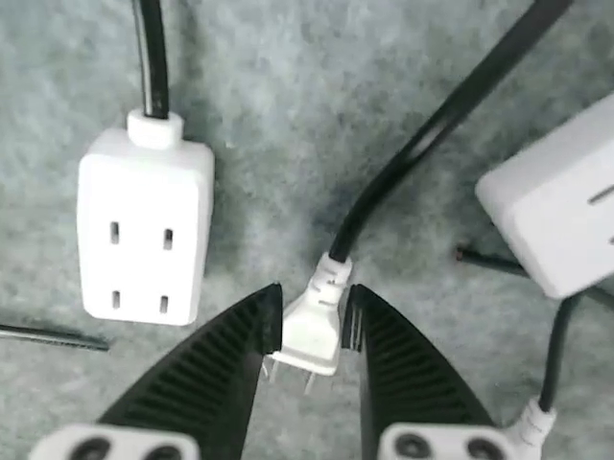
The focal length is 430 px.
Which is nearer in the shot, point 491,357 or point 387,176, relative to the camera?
point 387,176

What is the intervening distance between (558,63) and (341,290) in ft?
0.24

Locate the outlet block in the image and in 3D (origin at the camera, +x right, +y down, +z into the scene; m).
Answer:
(144, 235), at (-0.040, 0.001, 0.102)

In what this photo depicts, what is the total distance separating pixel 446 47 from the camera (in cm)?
9.5

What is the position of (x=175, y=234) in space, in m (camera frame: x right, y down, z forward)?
(-0.033, 0.001, 0.102)

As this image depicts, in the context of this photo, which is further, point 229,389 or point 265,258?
point 265,258

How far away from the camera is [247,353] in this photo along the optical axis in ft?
0.33

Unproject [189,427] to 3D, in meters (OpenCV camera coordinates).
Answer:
(-0.023, 0.036, 0.079)

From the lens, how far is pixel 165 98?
96mm

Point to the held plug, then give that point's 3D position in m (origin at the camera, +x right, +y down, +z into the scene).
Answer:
(313, 332), at (-0.001, 0.029, 0.124)

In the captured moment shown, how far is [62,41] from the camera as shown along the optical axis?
0.328 ft

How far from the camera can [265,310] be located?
0.368ft

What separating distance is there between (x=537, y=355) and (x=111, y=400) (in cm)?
16.2

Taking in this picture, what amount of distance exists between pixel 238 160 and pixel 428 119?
4.9 cm

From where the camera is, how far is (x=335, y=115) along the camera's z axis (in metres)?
0.10

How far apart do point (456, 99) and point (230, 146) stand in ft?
0.18

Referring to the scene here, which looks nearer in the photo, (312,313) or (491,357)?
(312,313)

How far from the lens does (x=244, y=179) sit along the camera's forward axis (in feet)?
0.38

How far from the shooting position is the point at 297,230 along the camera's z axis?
0.408 feet
